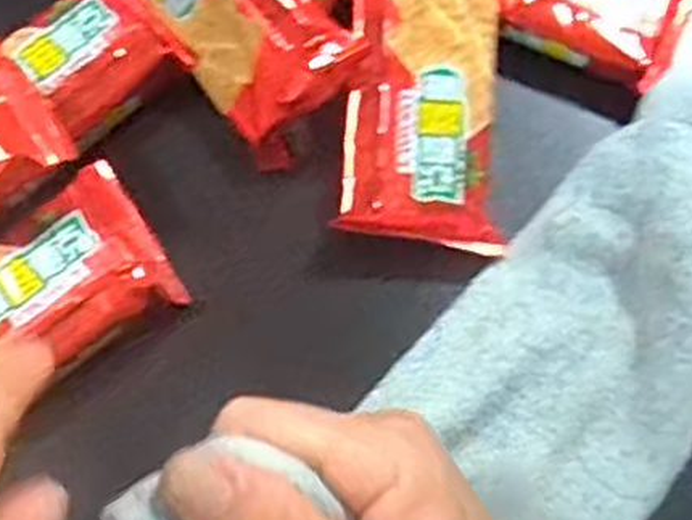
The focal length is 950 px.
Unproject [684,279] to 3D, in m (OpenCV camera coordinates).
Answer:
(0.109, 0.006, 0.307)

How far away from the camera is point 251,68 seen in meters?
0.334

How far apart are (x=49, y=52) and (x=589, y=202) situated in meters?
0.201

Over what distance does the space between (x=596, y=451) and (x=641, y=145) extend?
104 millimetres

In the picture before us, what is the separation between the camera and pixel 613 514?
0.985 ft

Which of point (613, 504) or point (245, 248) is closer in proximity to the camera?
point (613, 504)

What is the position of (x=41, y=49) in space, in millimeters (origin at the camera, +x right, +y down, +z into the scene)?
(-112, -77, 346)

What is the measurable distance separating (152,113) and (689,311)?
202 millimetres

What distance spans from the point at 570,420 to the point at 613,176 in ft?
0.276

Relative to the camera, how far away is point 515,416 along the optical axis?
308 mm

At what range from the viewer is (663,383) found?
30.6cm

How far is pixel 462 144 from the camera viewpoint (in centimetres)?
32.8

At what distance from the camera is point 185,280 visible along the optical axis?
33.3 cm

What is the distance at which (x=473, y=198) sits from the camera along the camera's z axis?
329 millimetres

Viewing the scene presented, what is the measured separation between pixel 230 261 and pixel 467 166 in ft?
0.295

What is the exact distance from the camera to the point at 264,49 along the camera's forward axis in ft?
1.078

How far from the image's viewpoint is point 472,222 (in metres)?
0.328

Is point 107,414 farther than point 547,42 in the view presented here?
No

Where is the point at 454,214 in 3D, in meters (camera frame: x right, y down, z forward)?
(0.037, -0.015, 0.327)

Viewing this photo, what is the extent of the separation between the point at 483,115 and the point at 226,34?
0.096m
